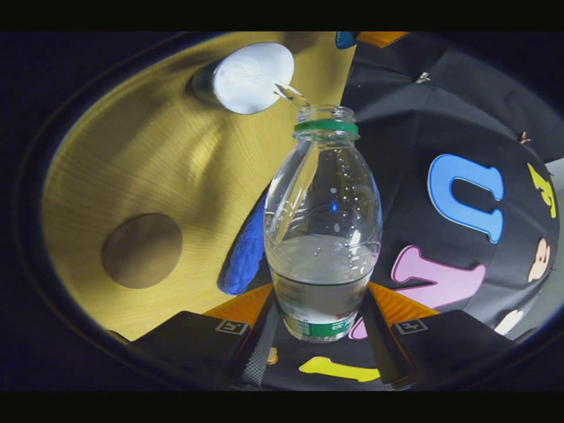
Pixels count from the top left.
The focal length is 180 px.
| additional distance point x=199, y=116 beyond point x=239, y=314 (m) | 0.030 |
| depth reading for point x=274, y=272 (m) | 0.103 |
| farther item, point x=437, y=148 vs point x=437, y=287 | point x=437, y=148 |
| viewer distance to point x=352, y=293 (m) | 0.090 |
| point x=319, y=260 depth (from camera) (m) | 0.084 |
